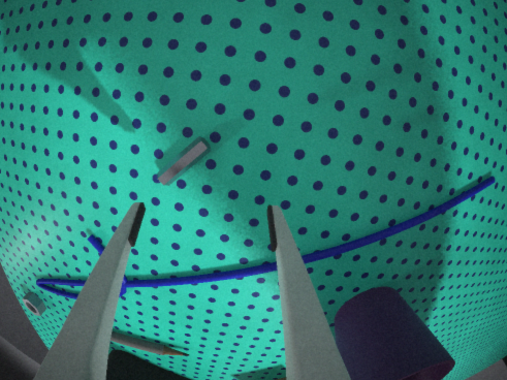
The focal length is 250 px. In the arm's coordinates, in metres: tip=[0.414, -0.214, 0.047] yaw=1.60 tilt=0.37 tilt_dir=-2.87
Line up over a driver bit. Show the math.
Driver bit: at (184, 161)
Going straight down, the gripper lands at: (215, 182)
Error right in the image ≈ -0.014 m
Error up in the image ≈ 0.012 m
Image right, in the arm's axes = (cos(yaw), sin(yaw)) = (cos(1.60), sin(1.60)) = (-0.029, 1.000)
Image up, in the arm's axes = (-sin(yaw), cos(yaw)) = (-1.000, -0.029)
Move = error right × image right + error up × image up = -0.014 × (-0.029, 1.000) + 0.012 × (-1.000, -0.029) = (-0.012, -0.014) m
Target = tip + move = (0.414, -0.214) + (-0.012, -0.014) = (0.402, -0.228) m
Length of the move = √((-0.012)² + (-0.014)²) = 0.018 m
Lined up before moving (within 0.02 m)? 0.018 < 0.02, so yes
